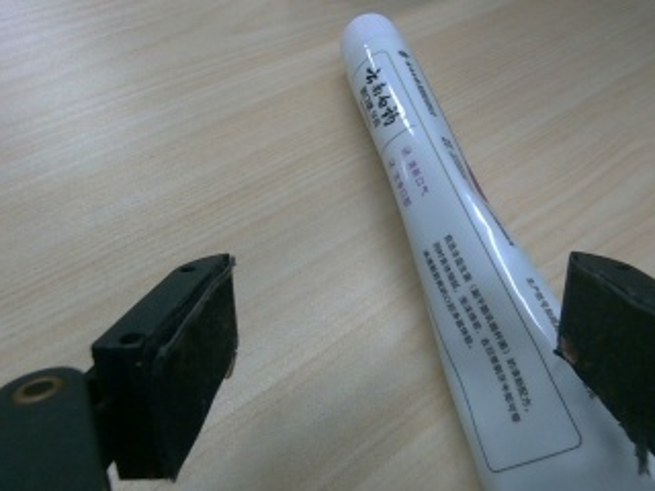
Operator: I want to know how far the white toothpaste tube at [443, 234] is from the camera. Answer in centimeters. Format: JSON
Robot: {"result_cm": 13.4}
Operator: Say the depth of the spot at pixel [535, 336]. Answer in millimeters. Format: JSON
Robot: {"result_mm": 96}
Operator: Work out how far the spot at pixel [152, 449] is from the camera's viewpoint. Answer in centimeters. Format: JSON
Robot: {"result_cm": 6.7}
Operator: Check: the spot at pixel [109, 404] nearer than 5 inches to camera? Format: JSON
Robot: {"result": true}
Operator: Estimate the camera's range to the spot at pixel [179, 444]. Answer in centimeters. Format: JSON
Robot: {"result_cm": 7.2}
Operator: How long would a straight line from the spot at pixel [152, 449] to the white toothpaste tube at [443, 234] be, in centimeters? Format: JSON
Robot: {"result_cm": 9.7}
